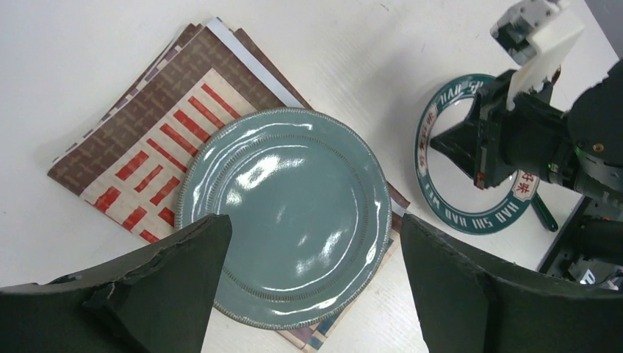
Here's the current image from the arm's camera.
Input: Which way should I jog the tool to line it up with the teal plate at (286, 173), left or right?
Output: Left.
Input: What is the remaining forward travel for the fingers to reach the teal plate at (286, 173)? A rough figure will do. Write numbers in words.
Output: Fourteen centimetres.
